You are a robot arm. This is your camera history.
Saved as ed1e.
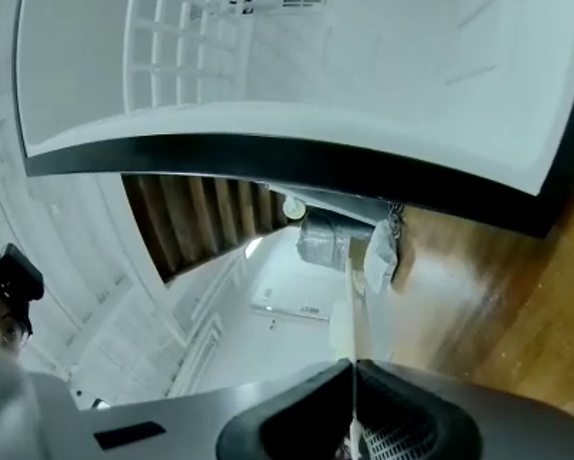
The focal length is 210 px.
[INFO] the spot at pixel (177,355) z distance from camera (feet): 11.6
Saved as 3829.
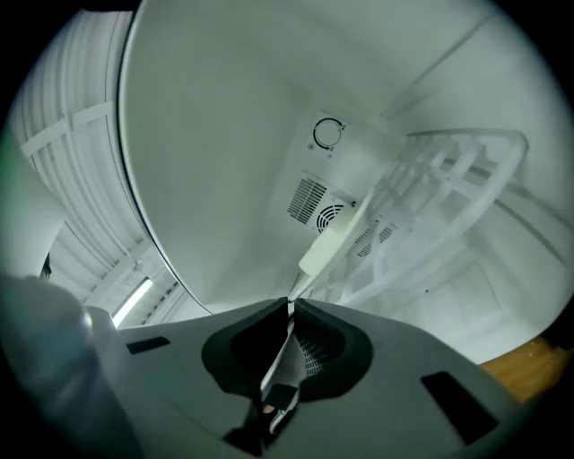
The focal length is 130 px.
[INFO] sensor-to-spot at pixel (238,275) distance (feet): 1.0
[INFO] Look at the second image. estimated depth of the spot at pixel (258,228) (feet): 1.1
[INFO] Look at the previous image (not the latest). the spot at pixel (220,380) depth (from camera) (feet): 11.8
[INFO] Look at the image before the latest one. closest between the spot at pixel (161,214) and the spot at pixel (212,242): spot at pixel (161,214)
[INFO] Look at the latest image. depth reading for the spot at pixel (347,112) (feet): 0.5
